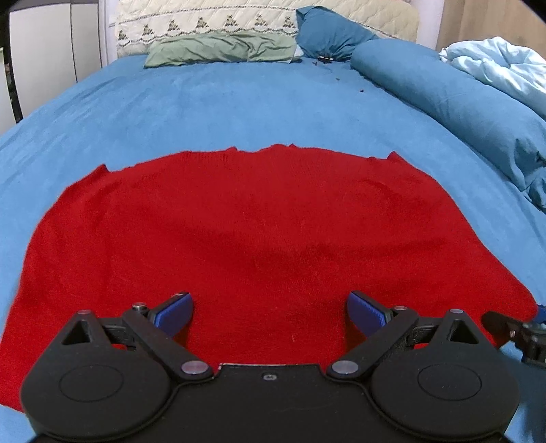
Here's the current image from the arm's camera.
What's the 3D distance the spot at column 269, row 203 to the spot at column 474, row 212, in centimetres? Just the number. 26.9
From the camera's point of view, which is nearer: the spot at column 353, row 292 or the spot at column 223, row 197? spot at column 353, row 292
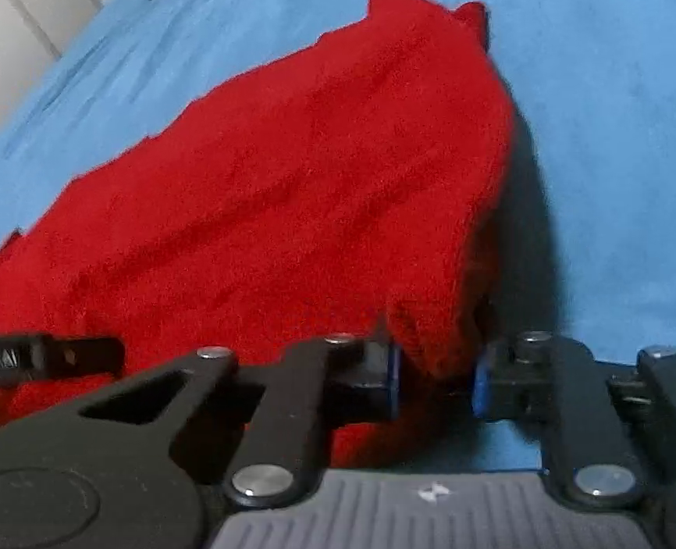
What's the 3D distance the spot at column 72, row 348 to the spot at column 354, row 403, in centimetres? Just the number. 13.6
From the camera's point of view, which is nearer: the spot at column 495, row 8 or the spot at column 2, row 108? spot at column 495, row 8
